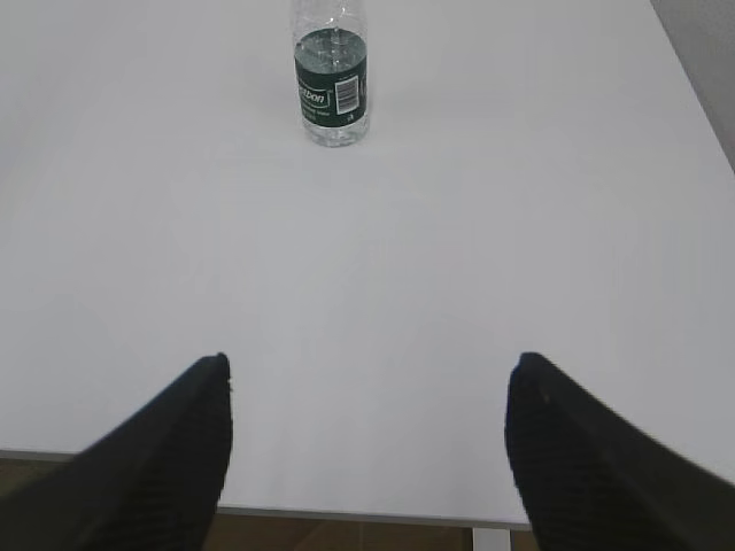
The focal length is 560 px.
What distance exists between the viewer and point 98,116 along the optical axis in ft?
1.730

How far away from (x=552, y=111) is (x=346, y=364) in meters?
0.317

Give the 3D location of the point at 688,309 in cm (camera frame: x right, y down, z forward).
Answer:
(22.1, 3.8, 39.4)

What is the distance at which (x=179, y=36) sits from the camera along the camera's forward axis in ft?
1.992

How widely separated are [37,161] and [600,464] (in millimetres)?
533

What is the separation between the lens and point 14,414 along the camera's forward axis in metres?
0.352

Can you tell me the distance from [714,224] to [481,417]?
0.823 feet

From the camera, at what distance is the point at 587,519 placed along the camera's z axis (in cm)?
8.2

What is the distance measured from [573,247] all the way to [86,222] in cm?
37.9

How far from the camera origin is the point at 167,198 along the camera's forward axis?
1.524 ft

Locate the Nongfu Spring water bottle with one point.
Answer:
(331,78)

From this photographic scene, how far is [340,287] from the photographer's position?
40.8 cm

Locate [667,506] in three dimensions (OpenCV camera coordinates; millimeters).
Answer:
(35, 30, 67)

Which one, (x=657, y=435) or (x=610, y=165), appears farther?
(x=610, y=165)

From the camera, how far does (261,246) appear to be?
0.433 m

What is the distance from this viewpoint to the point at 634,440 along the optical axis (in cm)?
8.2

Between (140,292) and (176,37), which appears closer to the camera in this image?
(140,292)
